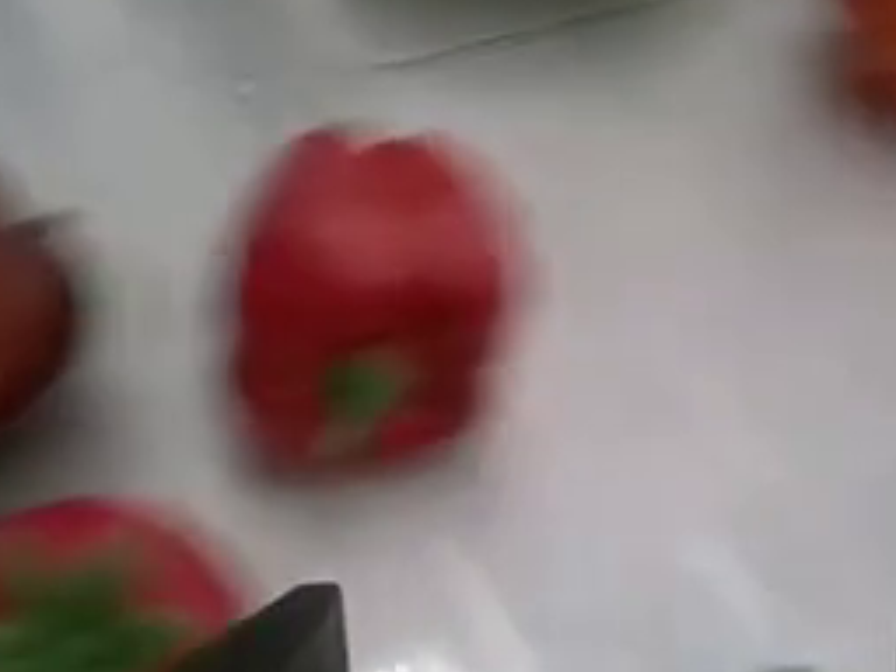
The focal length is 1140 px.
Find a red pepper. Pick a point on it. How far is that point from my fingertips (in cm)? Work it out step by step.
Where the fingertips would meet: at (629, 639), depth ≈ 10.9 cm
Red pepper: at (379, 232), depth ≈ 24.0 cm
Forward = object depth − fingertip depth = 24.0 − 10.9 = 13.1 cm
Right of the fingertips ≈ -4.0 cm
Down from the fingertips ≈ -6.3 cm
Straight-line distance = √(forward² + right² + down²) = √(13.1² + (-4.0)² + (-6.3)²) = 15.1 cm
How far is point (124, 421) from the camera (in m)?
0.28
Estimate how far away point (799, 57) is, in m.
0.38
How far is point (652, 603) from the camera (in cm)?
28.1
